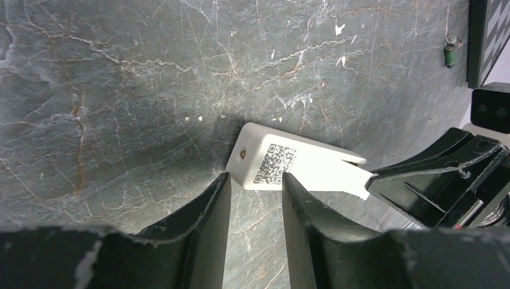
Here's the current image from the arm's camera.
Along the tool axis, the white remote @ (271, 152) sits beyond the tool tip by 1.0 cm.
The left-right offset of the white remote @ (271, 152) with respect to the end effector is 0.9 cm to the right.
